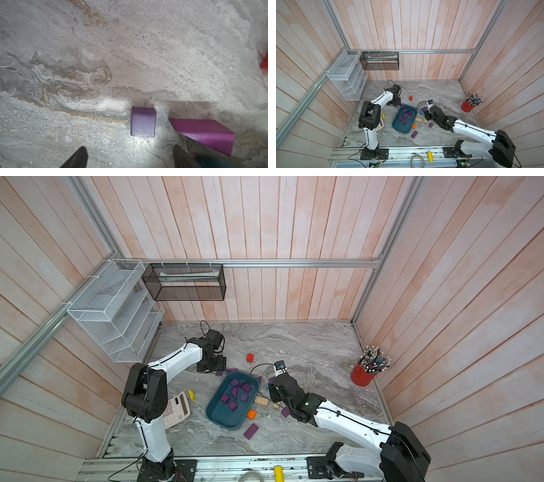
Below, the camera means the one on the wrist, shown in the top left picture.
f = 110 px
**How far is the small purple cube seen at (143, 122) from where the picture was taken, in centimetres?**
12.1

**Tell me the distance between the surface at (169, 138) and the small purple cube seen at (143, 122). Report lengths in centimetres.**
4.8

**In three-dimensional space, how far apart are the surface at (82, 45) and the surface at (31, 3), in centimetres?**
7.1

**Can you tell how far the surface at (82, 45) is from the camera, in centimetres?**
12.6

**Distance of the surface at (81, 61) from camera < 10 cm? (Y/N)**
N

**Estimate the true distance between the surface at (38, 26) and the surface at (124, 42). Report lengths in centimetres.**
10.4

